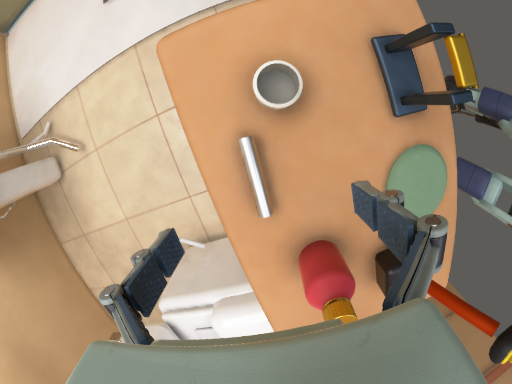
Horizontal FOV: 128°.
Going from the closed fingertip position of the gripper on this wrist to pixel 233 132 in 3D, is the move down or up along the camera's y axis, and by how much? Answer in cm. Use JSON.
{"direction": "up", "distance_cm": 9.4}

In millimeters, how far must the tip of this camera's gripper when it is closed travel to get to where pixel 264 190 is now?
108

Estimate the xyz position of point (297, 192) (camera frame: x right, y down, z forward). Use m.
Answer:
(0.053, 0.001, 0.293)

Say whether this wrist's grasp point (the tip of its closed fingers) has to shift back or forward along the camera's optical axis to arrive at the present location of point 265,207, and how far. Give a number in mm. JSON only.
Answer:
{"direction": "forward", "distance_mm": 110}

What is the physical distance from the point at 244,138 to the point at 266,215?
97 millimetres

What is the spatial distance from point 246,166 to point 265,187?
0.113ft

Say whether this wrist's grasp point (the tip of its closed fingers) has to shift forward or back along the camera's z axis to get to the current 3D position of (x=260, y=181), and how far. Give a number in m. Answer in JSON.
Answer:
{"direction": "forward", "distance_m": 0.101}

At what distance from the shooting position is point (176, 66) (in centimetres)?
24.6

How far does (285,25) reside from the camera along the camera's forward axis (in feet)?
0.744

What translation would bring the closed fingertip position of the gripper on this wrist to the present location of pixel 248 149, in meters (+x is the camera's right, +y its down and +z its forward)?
(-0.014, -0.070, 0.089)

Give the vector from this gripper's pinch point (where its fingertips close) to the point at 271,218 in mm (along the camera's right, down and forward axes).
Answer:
(15, 14, 136)

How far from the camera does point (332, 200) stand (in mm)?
295

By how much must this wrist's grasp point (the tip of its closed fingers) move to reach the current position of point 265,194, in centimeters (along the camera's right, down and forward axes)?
(0.6, -1.9, 10.7)

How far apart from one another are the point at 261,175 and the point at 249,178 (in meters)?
0.015

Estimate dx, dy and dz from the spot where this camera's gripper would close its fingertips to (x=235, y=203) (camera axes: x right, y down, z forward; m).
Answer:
(-0.032, -0.007, 0.131)

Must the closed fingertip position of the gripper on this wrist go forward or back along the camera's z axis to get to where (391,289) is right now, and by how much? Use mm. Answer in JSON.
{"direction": "back", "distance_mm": 108}

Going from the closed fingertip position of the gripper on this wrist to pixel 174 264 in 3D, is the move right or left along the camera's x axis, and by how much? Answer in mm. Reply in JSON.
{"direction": "left", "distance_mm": 65}

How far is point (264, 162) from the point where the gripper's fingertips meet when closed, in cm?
12.7

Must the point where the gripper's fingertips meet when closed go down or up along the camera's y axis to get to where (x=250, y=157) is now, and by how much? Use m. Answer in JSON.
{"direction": "up", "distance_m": 0.061}

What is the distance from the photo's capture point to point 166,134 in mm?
1056
